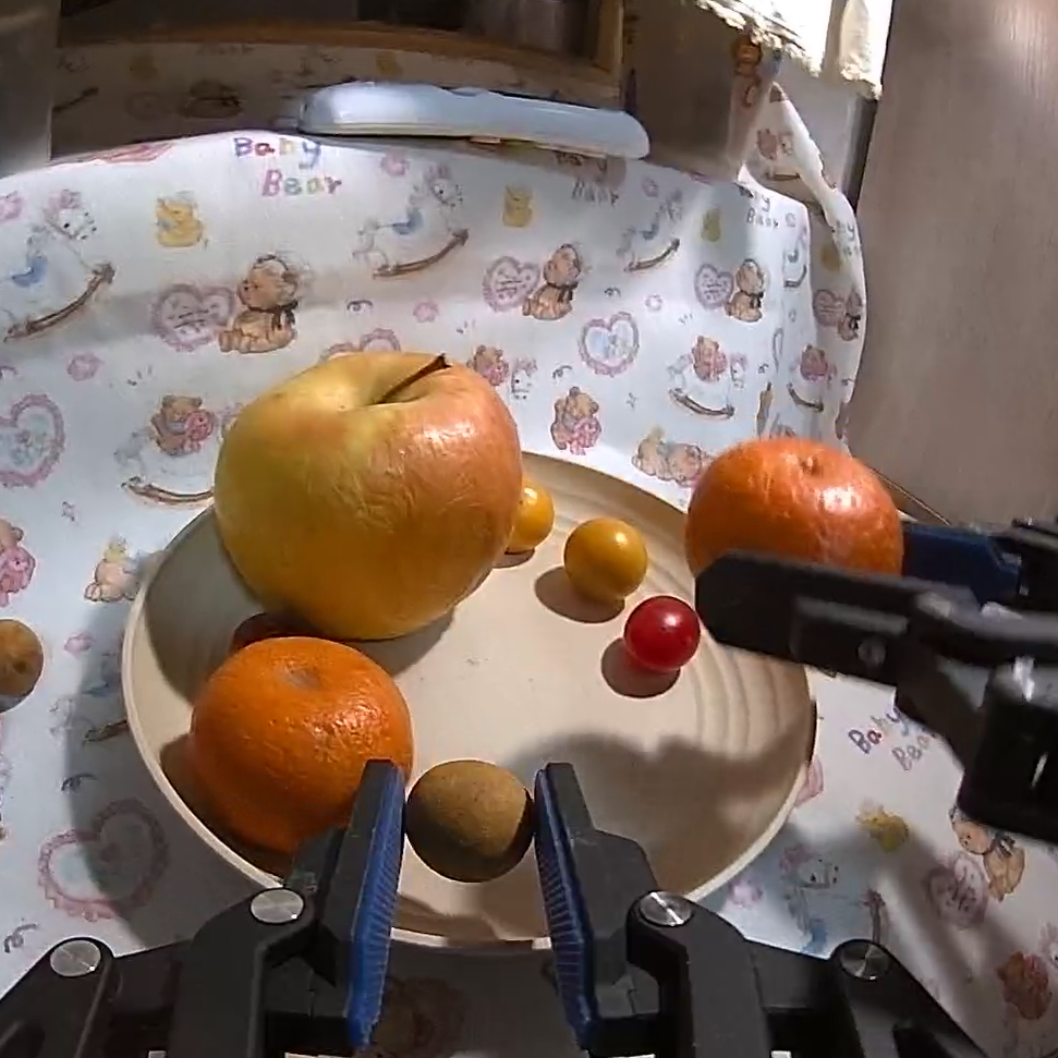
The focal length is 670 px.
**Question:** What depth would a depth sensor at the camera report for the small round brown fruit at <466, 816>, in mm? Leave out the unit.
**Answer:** 112

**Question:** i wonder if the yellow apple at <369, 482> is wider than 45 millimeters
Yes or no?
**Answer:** Yes

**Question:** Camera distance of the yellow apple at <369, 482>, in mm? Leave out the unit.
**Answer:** 151

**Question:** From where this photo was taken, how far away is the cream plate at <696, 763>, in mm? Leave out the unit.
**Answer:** 175

